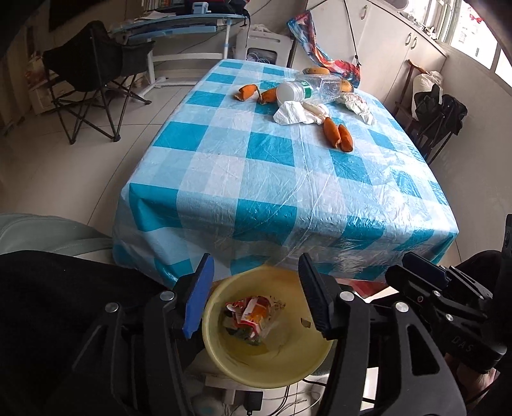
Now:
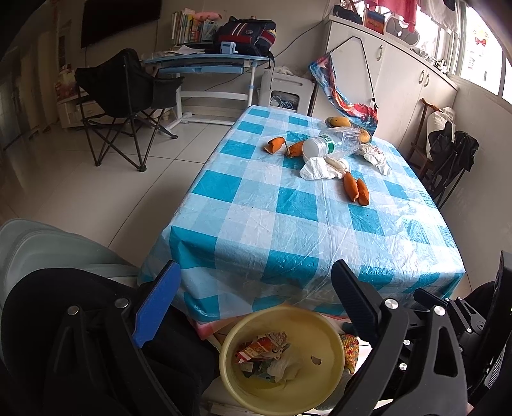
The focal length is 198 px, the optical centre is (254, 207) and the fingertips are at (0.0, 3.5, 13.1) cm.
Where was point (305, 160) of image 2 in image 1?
[279, 104]
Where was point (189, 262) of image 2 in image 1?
[152, 223]
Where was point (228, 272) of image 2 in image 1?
[196, 230]
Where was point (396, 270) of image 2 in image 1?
[388, 223]
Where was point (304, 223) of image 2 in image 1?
[279, 169]
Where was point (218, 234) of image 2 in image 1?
[179, 186]
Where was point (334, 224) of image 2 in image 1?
[314, 170]
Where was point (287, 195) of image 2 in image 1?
[259, 140]
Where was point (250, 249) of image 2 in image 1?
[216, 200]
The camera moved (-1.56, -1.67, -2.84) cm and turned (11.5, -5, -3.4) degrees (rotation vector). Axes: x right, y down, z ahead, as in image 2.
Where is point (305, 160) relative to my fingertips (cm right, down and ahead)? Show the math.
Same point in image 1: (279, 104)
Lens distortion: too large to triangulate
Depth by eye ≈ 33.7 cm
Right of the camera ≈ 8.9 cm
Down from the camera ≈ -8.5 cm
From the fingertips = (right, down, depth) - fingertips = (8.9, -8.5, 33.7) - (0.0, 3.5, 13.1) = (8.9, -12.0, 20.6) cm
Between the fingers? no
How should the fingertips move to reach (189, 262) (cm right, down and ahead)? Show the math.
Same point in image 1: (152, 223)
Lens distortion: too large to triangulate
Depth by eye ≈ 22.1 cm
Right of the camera ≈ -7.8 cm
Down from the camera ≈ 6.5 cm
From the fingertips = (right, down, depth) - fingertips = (-7.8, 6.5, 22.1) - (0.0, 3.5, 13.1) = (-7.8, 3.0, 9.0) cm
Between the fingers? no
